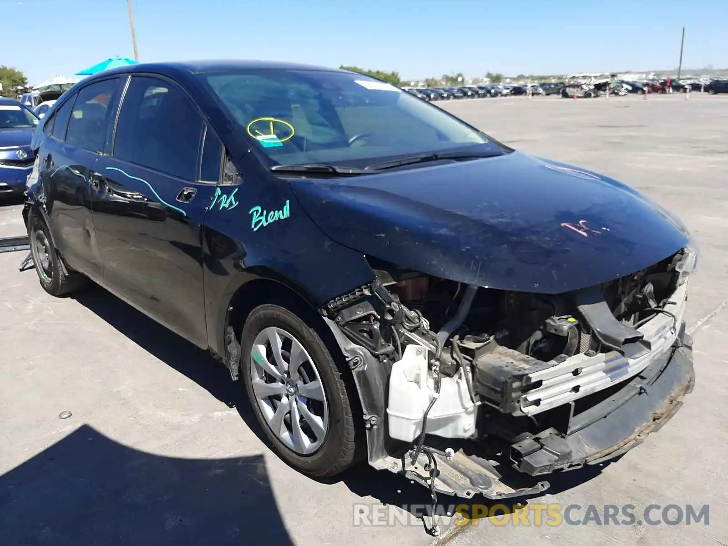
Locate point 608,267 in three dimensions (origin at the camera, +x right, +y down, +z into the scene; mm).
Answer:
(927, -22, 2248)

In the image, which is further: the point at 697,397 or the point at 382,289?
the point at 697,397

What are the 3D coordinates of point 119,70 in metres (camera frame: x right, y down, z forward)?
(-1.62, -1.34, 3.91)

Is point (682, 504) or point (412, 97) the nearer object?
point (682, 504)

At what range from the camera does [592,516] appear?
248 cm

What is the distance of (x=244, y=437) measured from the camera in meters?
3.04

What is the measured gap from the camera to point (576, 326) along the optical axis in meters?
2.30

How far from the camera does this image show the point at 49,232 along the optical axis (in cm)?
479

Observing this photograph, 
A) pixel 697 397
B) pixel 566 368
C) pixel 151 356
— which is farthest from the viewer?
pixel 151 356

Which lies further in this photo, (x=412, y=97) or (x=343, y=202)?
(x=412, y=97)

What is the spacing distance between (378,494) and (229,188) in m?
1.55

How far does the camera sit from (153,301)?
344cm

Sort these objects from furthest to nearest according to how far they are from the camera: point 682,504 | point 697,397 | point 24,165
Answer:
point 24,165
point 697,397
point 682,504

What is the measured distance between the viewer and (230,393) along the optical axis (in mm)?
3510

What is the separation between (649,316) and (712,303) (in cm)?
251

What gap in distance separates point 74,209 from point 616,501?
375cm

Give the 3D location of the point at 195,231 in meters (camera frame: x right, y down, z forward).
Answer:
(-0.82, -0.20, 2.89)

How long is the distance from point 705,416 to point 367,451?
201 centimetres

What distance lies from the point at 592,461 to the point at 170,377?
2544 millimetres

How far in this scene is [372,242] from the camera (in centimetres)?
226

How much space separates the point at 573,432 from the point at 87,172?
333 cm

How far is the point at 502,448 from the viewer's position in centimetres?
233

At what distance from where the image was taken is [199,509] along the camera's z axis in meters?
2.54
